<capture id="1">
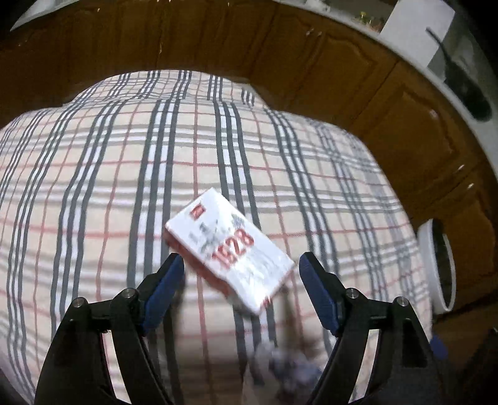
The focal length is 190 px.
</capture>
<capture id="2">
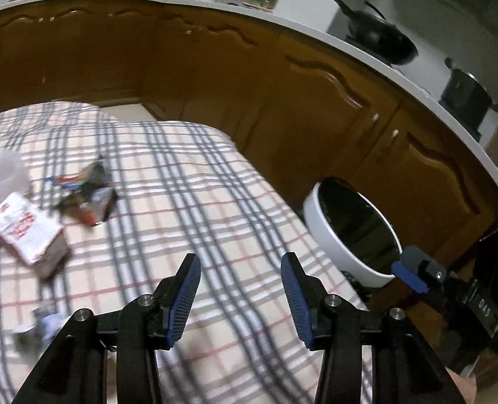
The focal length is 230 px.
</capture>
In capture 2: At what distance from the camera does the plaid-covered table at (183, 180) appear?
Approximately 27.9 cm
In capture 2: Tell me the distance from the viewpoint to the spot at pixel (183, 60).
Approximately 93.6 cm
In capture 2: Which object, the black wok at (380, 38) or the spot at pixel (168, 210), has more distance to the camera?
The black wok at (380, 38)
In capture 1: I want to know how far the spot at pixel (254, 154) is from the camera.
Approximately 20.7 cm
